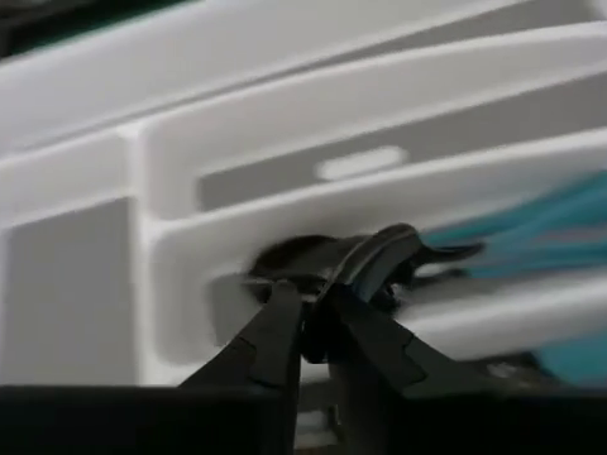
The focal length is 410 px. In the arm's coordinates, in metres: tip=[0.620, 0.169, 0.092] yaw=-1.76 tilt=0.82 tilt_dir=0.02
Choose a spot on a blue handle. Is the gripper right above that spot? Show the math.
Blue handle: at (596, 201)
Spot straight below the gripper: (343, 349)
Gap right in the picture ≈ 0.113 m
Gap up in the picture ≈ 0.056 m
Picture right, in the arm's axes = (cos(yaw), sin(yaw)) = (cos(-1.76), sin(-1.76)) = (-0.188, -0.982)
Picture up, in the arm's axes = (-sin(yaw), cos(yaw)) = (0.982, -0.188)
Move = gap right × picture right + gap up × picture up = 0.113 × (-0.188, -0.982) + 0.056 × (0.982, -0.188) = (0.034, -0.121) m
New position = tip + move = (0.620, 0.169) + (0.034, -0.121) = (0.654, 0.048) m
Length of the move = √(0.034² + (-0.121)²) = 0.126 m
Lined up (within 0.02 m)? 0.126 ≥ 0.02, so no
